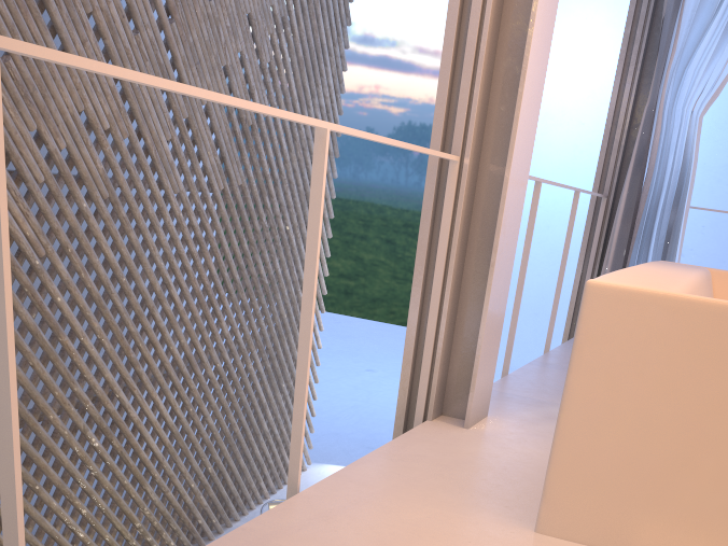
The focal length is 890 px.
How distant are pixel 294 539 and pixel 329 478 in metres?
0.27

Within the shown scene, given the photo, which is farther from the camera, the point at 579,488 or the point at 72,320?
the point at 72,320

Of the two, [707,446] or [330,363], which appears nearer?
[707,446]

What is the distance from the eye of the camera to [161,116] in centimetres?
376

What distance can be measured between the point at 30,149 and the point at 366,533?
222 cm

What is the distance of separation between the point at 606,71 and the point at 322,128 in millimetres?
8822

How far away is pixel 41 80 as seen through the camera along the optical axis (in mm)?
3042

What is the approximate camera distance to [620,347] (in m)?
1.17

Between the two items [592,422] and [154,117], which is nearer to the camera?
[592,422]

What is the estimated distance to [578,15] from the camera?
381 inches

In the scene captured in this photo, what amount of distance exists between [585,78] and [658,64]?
6.58 metres

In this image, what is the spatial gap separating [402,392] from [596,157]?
8.22 m

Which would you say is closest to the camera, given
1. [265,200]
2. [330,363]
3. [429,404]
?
[429,404]

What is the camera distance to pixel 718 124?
9.19 m

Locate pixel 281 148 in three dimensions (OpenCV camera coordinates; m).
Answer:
(-0.41, -0.58, 5.00)

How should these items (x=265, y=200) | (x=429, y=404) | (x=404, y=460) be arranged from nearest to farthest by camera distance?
(x=404, y=460) < (x=429, y=404) < (x=265, y=200)

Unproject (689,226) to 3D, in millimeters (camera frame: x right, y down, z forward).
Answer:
(3199, -423, 9283)

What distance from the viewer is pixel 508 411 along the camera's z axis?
1986 millimetres

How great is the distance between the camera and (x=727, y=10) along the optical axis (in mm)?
3362

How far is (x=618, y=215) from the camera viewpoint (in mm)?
3366

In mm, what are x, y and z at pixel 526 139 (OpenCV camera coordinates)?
(300, -228, 1805)

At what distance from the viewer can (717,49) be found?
11.0 feet

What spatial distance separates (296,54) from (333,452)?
8.65ft
